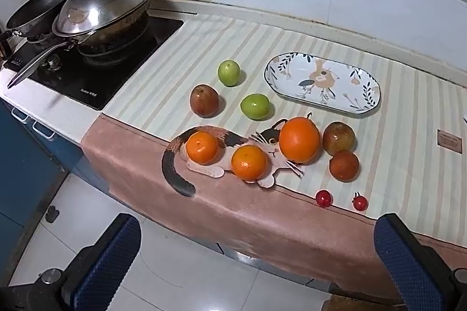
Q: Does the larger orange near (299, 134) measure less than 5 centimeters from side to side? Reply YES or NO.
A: NO.
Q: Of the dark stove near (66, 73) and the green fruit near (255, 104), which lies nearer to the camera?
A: green fruit
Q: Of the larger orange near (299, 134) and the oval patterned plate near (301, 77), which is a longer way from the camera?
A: oval patterned plate
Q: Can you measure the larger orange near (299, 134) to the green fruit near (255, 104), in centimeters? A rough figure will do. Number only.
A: 12
